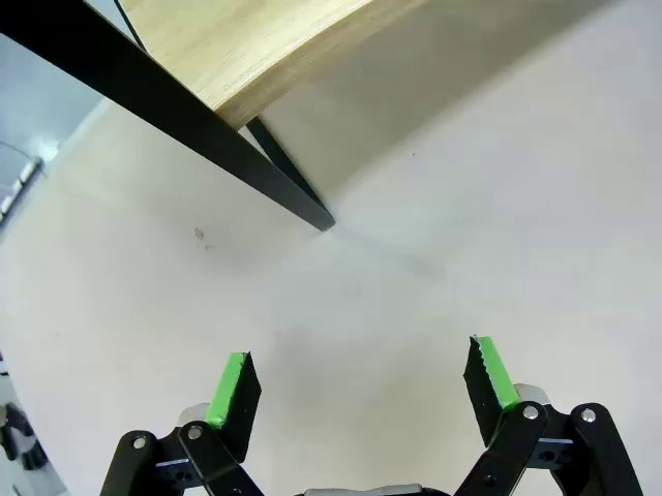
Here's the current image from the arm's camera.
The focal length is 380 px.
How much farther the point at (112, 204) is than the point at (331, 370) from the camera: 0.044 m.
In camera coordinates, the point at (443, 396) has a depth of 0.224 m.
From the look of it, the point at (212, 314) is 0.256 m from the camera.
The point at (323, 314) is at a depth of 0.242 m.
The vector from the point at (212, 314) to the point at (443, 396) has a length of 0.168 m.
The camera depth at the point at (306, 265) is 0.247 m.
The point at (619, 257) lies at a distance from the point at (331, 370) of about 0.215 m.
